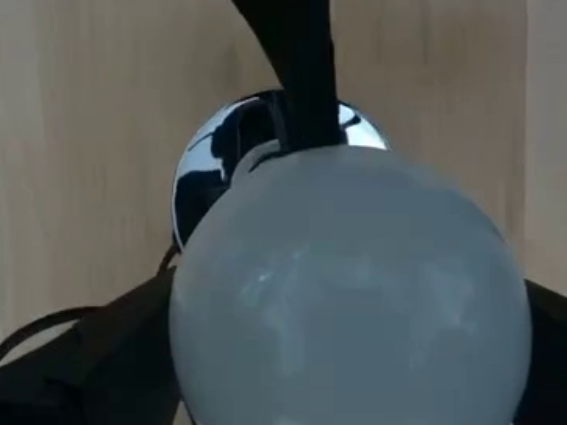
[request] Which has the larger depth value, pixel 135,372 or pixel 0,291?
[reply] pixel 0,291
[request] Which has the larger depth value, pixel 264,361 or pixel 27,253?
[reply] pixel 27,253
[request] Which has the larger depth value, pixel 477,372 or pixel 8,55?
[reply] pixel 8,55
